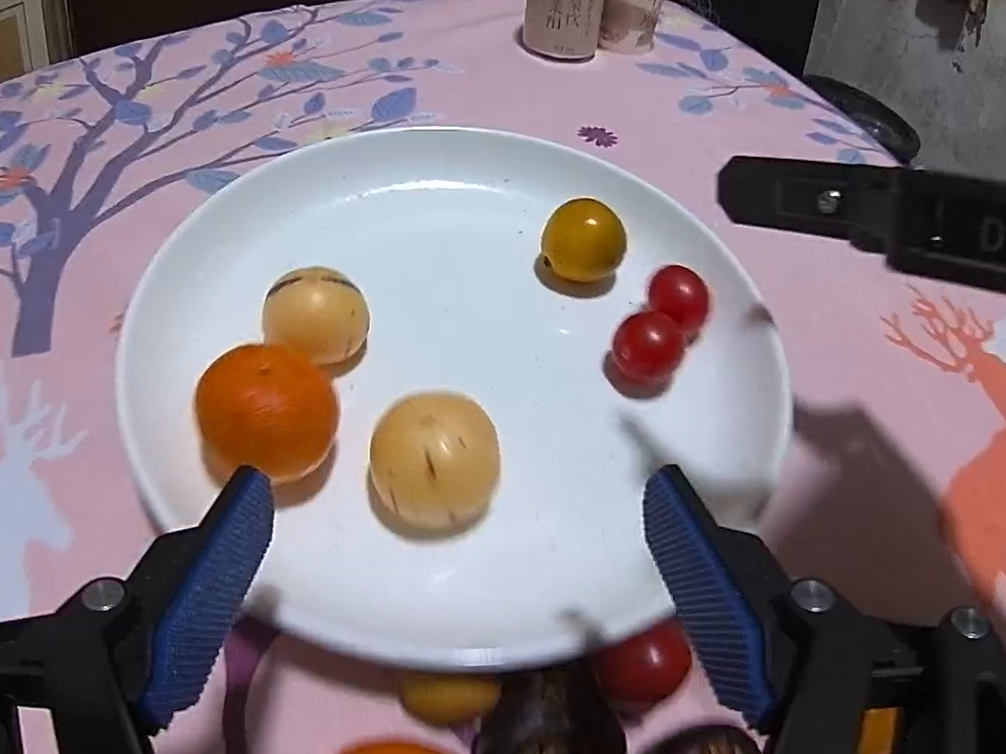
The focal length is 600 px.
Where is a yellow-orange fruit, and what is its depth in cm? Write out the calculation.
Location: (585, 237)
Edge pixels: (541, 240), (626, 240)
Size in pixels = 626 - 541 = 85 px
Physical size ~ 3.7 cm
Distance = focal length * physical size / size in pixels = 600 * 3.7 / 85 = 26.1 cm
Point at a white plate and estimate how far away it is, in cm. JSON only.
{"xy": [426, 176], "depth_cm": 30.3}
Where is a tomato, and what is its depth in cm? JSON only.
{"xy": [646, 663], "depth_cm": 14.5}
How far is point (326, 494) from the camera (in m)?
0.195
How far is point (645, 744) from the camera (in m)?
0.147
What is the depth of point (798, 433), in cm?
22.8
